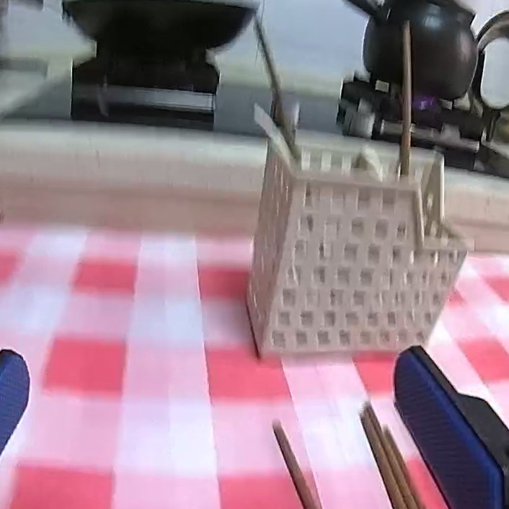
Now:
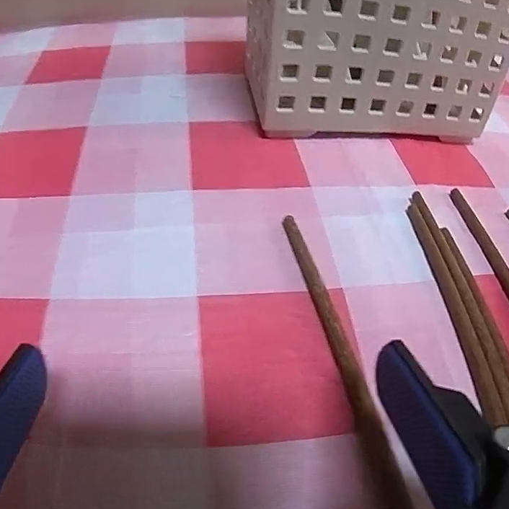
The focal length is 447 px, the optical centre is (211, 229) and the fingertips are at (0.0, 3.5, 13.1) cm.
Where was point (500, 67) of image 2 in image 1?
[439, 302]
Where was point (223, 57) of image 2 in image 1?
[229, 283]
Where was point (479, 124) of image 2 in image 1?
[422, 340]
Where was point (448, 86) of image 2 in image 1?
[397, 320]
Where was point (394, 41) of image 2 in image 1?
[359, 294]
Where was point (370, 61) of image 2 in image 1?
[341, 308]
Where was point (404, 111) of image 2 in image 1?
[364, 340]
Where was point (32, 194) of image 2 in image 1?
[92, 394]
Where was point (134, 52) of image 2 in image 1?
[157, 269]
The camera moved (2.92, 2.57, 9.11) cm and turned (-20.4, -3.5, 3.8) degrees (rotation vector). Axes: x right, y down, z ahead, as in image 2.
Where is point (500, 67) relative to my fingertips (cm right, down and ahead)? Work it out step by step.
In image 1: (439, 302)
Lens distortion: too large to triangulate
Estimated depth ≈ 19.7 cm
Right of the camera ≈ 16.0 cm
Down from the camera ≈ -9.0 cm
Offset = (right, down, depth) − fingertips = (16.0, -9.0, 19.7) − (0.0, 3.5, 13.1) = (16.0, -12.5, 6.6) cm
Between the fingers? no
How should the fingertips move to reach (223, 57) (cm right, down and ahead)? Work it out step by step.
In image 1: (229, 283)
Lens distortion: too large to triangulate
Estimated depth ≈ 30.0 cm
Right of the camera ≈ 0.8 cm
Down from the camera ≈ -12.2 cm
Offset = (right, down, depth) − fingertips = (0.8, -12.2, 30.0) − (0.0, 3.5, 13.1) = (0.8, -15.7, 16.9) cm
Between the fingers? no
